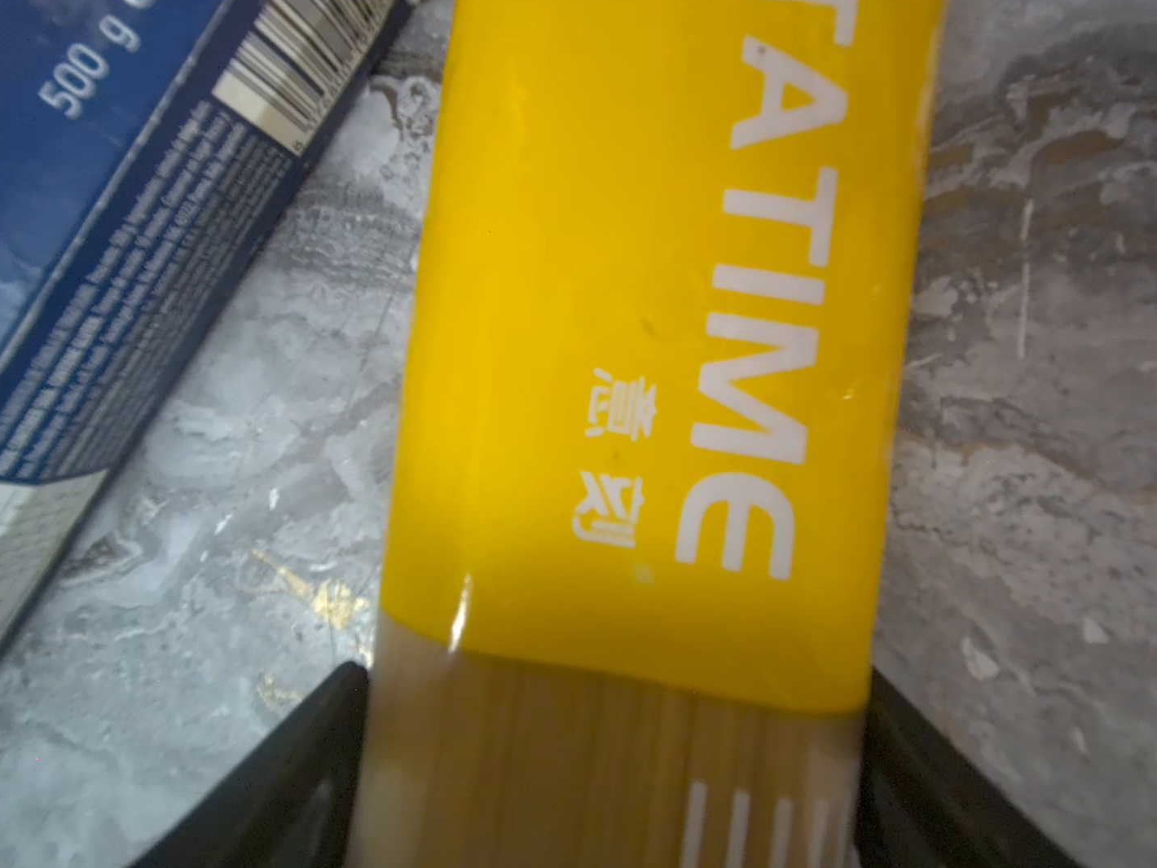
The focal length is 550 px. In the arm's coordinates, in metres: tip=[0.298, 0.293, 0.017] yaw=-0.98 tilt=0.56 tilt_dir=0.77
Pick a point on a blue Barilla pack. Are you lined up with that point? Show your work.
Blue Barilla pack: at (21, 195)
Where the gripper would land: (612, 674)
Offset right in the image ~ -0.084 m
Offset up in the image ~ 0.074 m
Image right, in the arm's axes = (cos(yaw), sin(yaw)) = (cos(-0.98), sin(-0.98)) = (0.557, -0.830)
Image up, in the arm's axes = (-sin(yaw), cos(yaw)) = (0.830, 0.557)
Move = offset right * image right + offset up * image up = -0.084 * (0.557, -0.830) + 0.074 * (0.830, 0.557) = (0.015, 0.111) m
New position = tip + move = (0.298, 0.293) + (0.015, 0.111) = (0.313, 0.404) m
Distance to move = sqrt(0.015**2 + 0.111**2) = 0.112 m
Lined up (within 0.02 m)? 0.112 >= 0.02, so no
